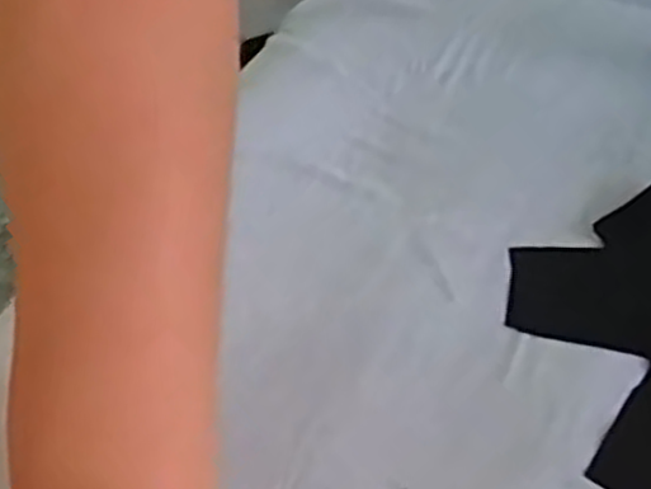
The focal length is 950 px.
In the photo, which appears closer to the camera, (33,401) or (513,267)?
(33,401)

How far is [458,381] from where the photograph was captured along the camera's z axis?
0.339 meters

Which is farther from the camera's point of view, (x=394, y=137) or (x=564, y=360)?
(x=394, y=137)

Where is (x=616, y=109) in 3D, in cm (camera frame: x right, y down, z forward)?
(13.4, -6.2, 43.0)

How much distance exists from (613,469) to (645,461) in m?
0.012

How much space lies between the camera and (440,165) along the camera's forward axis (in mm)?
414

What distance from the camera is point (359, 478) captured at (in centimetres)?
31.7

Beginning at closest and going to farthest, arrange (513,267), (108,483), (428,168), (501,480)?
(108,483) < (501,480) < (513,267) < (428,168)

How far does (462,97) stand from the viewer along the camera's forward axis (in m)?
0.442

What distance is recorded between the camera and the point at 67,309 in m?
0.258

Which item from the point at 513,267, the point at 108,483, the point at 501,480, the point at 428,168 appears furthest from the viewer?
the point at 428,168

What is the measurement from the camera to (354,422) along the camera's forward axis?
0.329 m

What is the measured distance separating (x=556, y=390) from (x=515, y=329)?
0.028 meters

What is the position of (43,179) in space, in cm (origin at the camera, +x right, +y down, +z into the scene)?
(-7.8, -1.8, 27.0)

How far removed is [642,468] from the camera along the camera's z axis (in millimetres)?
314

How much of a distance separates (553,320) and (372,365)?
0.070m

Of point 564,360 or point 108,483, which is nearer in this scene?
point 108,483

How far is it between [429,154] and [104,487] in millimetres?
225

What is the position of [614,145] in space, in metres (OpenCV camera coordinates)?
(0.129, -0.044, 0.418)

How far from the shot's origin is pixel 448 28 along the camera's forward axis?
0.468m

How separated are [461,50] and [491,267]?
135mm

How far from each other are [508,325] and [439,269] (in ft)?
0.114

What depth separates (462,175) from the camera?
1.343ft
